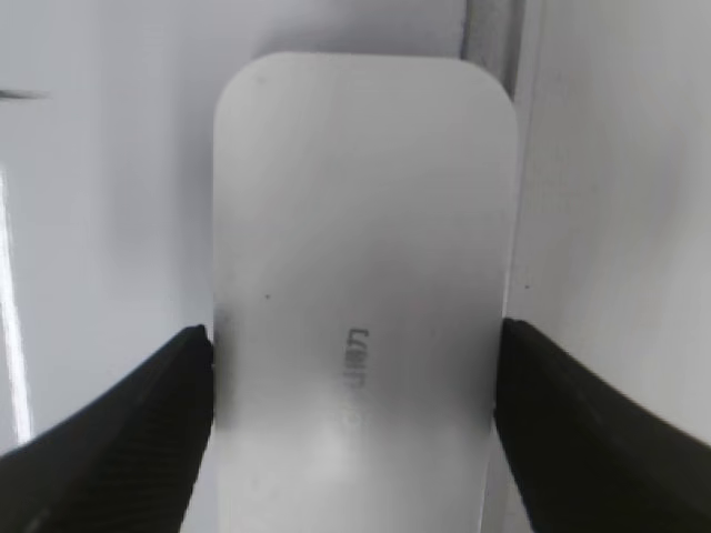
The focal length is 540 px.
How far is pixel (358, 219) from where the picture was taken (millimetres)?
~105 mm
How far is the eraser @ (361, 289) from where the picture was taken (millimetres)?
~106 mm
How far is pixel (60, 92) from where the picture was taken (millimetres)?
~139 mm
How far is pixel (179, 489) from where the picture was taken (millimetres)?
~100 mm
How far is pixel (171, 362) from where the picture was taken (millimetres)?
~97 mm
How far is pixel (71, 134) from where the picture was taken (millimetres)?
~141 mm
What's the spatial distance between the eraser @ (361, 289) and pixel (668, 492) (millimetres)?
~59 mm
